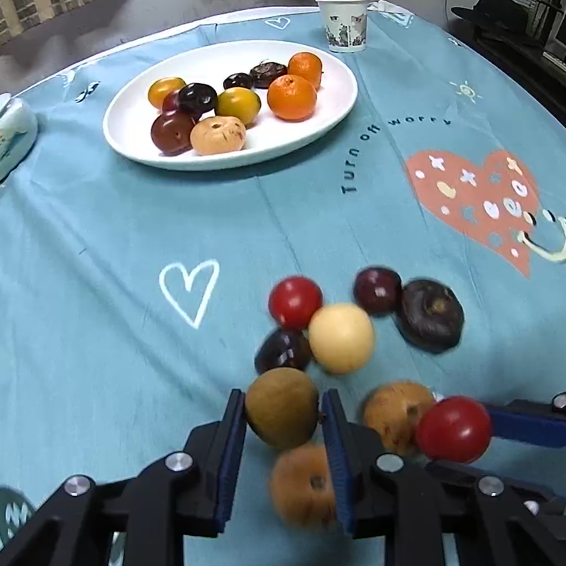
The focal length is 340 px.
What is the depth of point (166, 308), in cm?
21.3
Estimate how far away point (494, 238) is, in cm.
23.1
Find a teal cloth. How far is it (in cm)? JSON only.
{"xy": [75, 369], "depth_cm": 19.6}
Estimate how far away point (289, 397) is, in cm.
10.9
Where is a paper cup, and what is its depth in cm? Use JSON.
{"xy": [342, 21], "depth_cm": 31.5}
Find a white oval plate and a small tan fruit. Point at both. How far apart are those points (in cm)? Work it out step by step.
White oval plate: pixel (130, 116), depth ≈ 28.8 cm
Small tan fruit: pixel (283, 399), depth ≈ 10.8 cm
Gap across the image ≈ 28.2 cm
Depth gap = 28.8 − 10.8 = 18.0 cm
Straight-line distance = √(gap across the image² + depth gap²) = √(28.2² + 18.0²) = 33.5 cm
